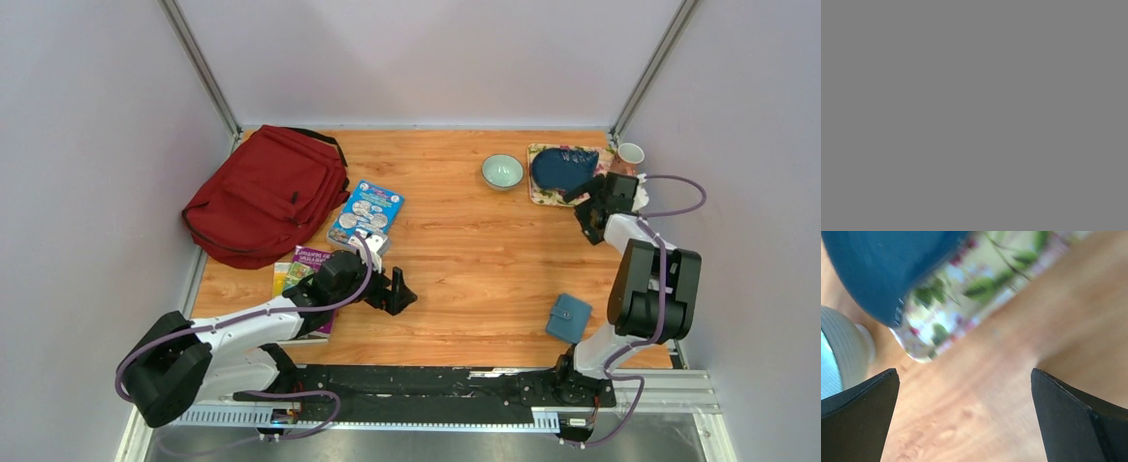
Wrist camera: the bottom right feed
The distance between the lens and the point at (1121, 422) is 6.5 cm.
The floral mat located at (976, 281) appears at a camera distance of 15.7 cm.
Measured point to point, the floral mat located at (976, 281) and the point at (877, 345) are 14.9 cm apart.
